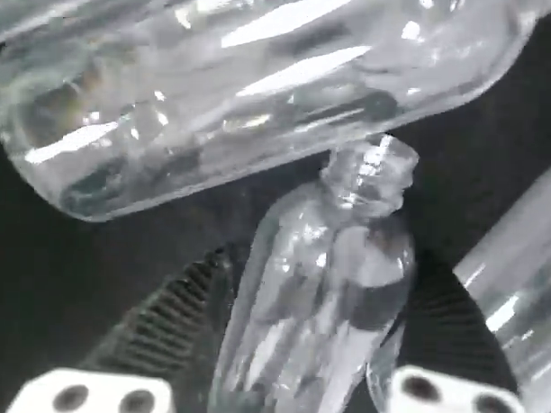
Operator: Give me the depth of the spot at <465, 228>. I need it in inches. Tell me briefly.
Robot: Along the camera's viewing axis, the spot at <465, 228> is 5.0 inches out.
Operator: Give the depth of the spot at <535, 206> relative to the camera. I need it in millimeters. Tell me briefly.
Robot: Looking through the camera, the spot at <535, 206> is about 115 millimeters away.
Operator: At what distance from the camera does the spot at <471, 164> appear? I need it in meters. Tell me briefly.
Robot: Measured from the camera, the spot at <471, 164> is 0.116 meters away.
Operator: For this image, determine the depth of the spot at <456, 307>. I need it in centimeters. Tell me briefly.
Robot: The spot at <456, 307> is at a depth of 10.0 centimeters.
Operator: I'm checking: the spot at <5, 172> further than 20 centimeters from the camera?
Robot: No
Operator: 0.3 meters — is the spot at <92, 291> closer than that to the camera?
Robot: Yes
